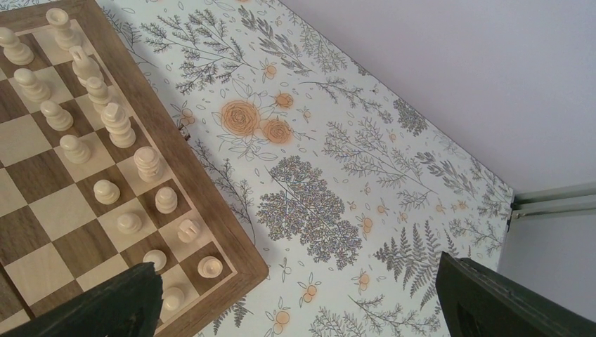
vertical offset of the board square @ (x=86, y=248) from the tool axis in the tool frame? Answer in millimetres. Down: 70 mm
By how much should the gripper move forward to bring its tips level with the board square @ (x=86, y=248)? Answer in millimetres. About 93 mm
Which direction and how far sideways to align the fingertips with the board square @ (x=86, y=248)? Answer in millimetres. Left: 156 mm
